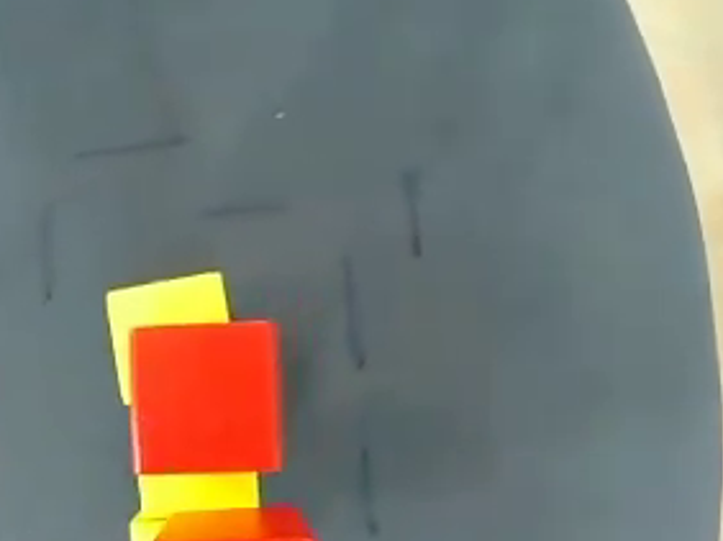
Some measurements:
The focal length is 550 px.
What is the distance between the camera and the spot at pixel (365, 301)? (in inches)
The spot at pixel (365, 301) sits about 9.0in away.
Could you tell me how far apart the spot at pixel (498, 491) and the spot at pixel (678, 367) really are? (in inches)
Roughly 4.9in.
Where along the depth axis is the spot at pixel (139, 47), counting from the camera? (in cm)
24.0cm or so.
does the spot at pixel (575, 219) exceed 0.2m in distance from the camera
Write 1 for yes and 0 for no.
1
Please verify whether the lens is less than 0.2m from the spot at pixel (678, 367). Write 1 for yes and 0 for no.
0
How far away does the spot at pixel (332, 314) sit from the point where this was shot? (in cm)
Depth: 22.6cm.
